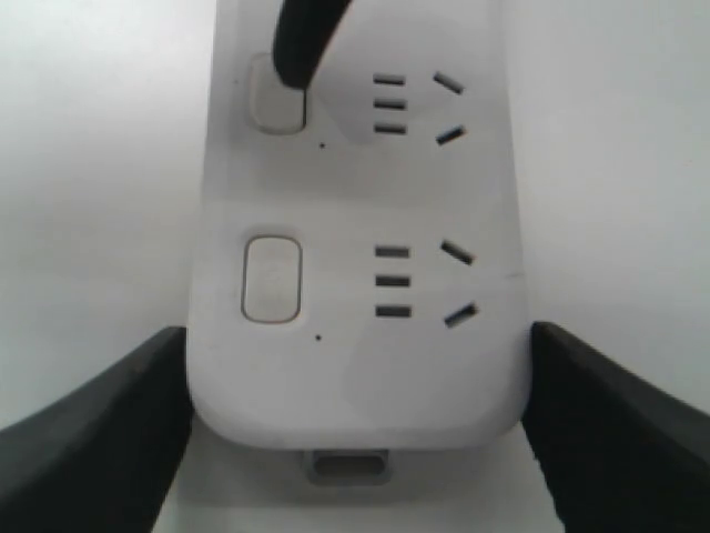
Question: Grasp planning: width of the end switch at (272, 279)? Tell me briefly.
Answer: The span of the end switch at (272, 279) from edge to edge is 1.1 cm.

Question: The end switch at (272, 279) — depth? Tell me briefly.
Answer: Measured from the camera, the end switch at (272, 279) is 10.7 cm away.

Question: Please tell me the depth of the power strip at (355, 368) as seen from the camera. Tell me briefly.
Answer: The distance between the lens and the power strip at (355, 368) is 10.5 cm.

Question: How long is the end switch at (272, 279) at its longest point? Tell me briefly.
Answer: The object referred to as the end switch at (272, 279) is roughly 1.7 cm long.

